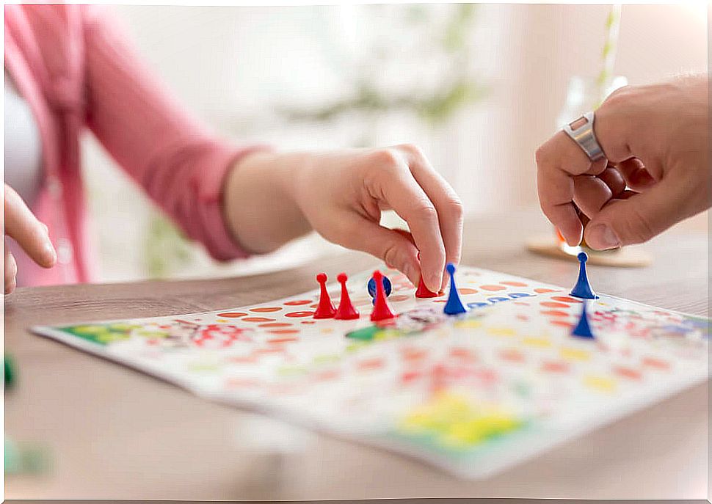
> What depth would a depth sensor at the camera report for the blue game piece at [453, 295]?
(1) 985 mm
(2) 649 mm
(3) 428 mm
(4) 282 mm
2
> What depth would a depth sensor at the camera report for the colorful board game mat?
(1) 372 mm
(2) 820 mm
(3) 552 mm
3
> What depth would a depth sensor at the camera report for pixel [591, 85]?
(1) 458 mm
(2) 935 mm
2
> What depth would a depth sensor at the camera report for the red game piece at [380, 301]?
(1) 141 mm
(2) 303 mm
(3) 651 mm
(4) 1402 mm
3
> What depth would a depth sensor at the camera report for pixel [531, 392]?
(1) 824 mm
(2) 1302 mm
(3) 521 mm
3
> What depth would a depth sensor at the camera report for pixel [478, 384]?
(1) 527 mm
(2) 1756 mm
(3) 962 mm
1
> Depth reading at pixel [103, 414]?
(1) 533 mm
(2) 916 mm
1
